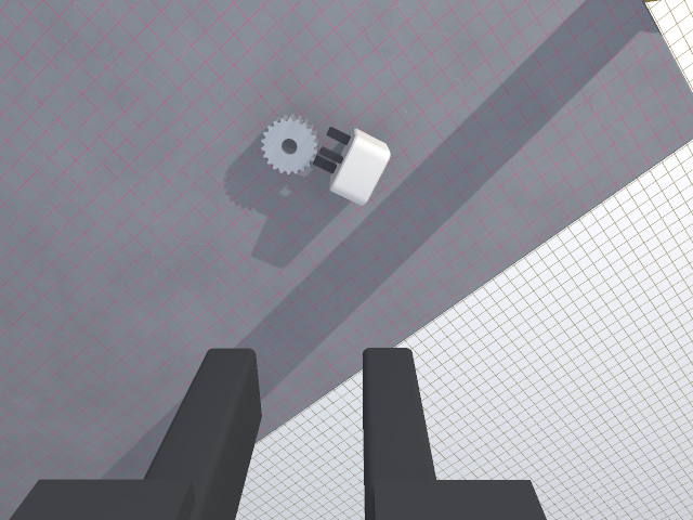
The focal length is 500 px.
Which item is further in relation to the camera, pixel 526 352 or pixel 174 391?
pixel 526 352

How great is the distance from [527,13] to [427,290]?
0.682 feet

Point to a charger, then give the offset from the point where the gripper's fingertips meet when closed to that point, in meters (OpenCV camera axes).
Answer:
(354, 164), offset (0.013, -0.087, 0.213)

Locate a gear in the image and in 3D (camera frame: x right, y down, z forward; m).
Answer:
(285, 153), at (-0.041, -0.072, 0.340)

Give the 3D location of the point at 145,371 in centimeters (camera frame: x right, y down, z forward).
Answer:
(-17.2, 9.5, 43.2)

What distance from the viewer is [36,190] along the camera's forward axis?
37.0 cm

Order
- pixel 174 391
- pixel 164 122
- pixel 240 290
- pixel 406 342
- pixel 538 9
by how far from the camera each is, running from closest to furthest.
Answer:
pixel 538 9 → pixel 164 122 → pixel 240 290 → pixel 174 391 → pixel 406 342

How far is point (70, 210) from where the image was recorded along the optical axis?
37.7 centimetres

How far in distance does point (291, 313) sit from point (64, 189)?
194mm

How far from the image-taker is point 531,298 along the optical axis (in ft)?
4.09

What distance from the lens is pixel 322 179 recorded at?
36.9 cm

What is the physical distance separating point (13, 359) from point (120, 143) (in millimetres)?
217

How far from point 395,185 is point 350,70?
0.09 meters

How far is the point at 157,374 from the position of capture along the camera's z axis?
0.43m

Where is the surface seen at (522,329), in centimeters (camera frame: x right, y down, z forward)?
(44.8, 17.8, 128.1)

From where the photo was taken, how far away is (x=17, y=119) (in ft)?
1.15

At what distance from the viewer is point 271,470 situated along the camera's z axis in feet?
4.76

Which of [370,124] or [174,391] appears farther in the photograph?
[174,391]

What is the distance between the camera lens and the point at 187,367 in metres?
0.43
